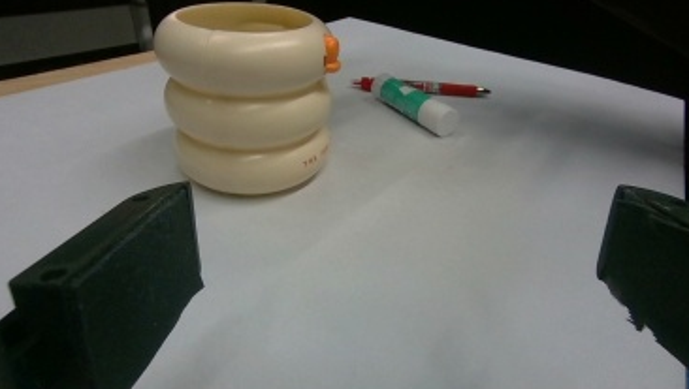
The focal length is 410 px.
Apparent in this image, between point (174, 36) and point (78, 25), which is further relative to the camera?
point (78, 25)

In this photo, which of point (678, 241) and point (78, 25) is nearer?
point (678, 241)

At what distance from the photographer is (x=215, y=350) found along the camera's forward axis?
17.4cm

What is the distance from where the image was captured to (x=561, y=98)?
451 mm

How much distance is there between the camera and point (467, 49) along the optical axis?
591 millimetres

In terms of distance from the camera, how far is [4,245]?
0.21 metres

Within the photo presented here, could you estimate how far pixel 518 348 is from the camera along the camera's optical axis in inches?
7.18

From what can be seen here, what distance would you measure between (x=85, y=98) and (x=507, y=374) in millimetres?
388

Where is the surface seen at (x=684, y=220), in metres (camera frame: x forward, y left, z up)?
(0.069, -0.059, -0.005)

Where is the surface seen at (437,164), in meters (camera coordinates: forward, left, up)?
(0.313, -0.072, 0.023)

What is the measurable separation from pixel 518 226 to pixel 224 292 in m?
0.18

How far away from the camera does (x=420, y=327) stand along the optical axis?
0.19m

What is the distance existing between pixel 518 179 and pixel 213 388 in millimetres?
245

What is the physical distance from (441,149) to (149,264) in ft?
0.94

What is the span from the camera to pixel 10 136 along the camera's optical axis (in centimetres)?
30.4

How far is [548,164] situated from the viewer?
0.33 meters

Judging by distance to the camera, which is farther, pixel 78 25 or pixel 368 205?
pixel 78 25
